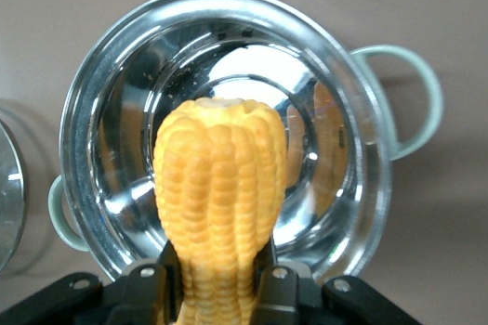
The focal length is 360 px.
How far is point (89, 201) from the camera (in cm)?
27.7
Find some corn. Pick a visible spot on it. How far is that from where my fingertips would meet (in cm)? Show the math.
Where the fingertips would meet: pixel (225, 246), depth ≈ 16.4 cm
Corn: pixel (221, 180), depth ≈ 11.6 cm
Forward = object depth - fingertip depth = 11.6 - 16.4 = -4.8 cm
Right of the fingertips ≈ 0.2 cm
Down from the fingertips ≈ -3.9 cm
Total distance = √(forward² + right² + down²) = √((-4.8)² + 0.2² + (-3.9)²) = 6.2 cm
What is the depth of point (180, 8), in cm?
23.9
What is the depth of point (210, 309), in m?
0.13
